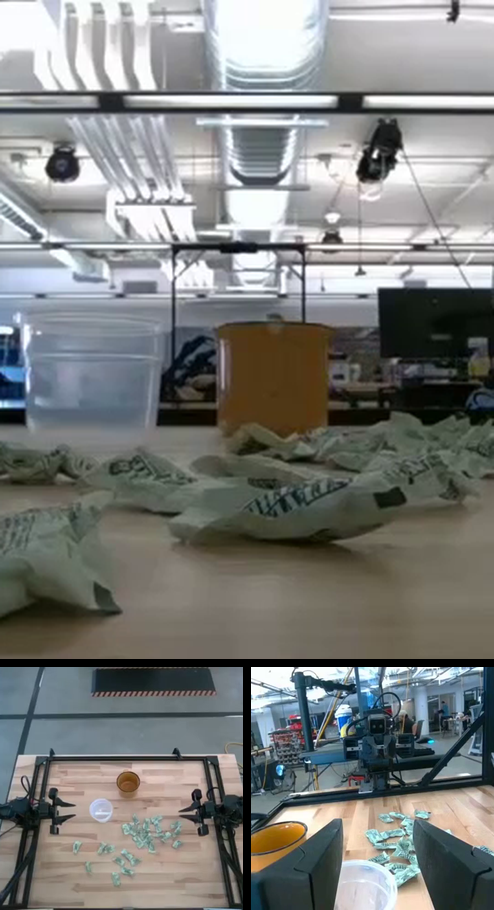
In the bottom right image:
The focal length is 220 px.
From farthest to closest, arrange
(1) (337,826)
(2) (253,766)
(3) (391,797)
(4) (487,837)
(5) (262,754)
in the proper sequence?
(5) (262,754) → (2) (253,766) → (3) (391,797) → (4) (487,837) → (1) (337,826)

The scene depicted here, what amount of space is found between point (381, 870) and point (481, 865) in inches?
7.90

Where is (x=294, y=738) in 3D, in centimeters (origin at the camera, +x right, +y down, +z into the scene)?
(-127.0, -81.0, 344.7)

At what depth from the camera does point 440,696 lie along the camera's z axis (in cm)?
356.9

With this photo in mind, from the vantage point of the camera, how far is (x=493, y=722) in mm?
639

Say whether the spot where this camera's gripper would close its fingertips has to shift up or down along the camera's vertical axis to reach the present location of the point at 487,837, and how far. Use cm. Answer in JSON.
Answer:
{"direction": "down", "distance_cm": 7.1}

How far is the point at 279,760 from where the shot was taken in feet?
11.469

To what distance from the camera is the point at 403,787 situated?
684 mm

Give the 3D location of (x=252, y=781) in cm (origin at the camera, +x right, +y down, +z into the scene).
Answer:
(-191.0, -11.4, 335.5)

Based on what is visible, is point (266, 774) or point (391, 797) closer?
point (391, 797)

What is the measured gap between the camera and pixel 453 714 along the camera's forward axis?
366.0 cm

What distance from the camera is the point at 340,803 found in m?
0.659

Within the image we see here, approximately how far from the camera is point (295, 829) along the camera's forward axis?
37.7 cm

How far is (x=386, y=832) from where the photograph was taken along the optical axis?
45.9cm

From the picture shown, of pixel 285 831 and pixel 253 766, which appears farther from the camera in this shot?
pixel 253 766

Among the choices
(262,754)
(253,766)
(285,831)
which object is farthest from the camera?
(262,754)

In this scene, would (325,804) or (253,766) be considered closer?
(325,804)

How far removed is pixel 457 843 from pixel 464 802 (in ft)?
1.729

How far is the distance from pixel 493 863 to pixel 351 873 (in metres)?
0.235

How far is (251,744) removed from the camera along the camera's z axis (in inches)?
143.94

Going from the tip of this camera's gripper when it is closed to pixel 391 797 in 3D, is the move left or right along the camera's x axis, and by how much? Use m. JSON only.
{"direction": "right", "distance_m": 0.050}

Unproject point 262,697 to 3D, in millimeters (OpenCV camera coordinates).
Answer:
(-1859, -1539, 3555)

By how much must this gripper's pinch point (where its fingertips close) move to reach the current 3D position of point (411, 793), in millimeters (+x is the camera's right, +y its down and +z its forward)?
(113, -5, 563)

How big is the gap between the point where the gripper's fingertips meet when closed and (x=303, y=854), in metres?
0.049

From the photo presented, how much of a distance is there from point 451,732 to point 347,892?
377.1cm

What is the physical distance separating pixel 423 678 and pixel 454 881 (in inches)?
153.48

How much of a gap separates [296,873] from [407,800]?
57.2 cm
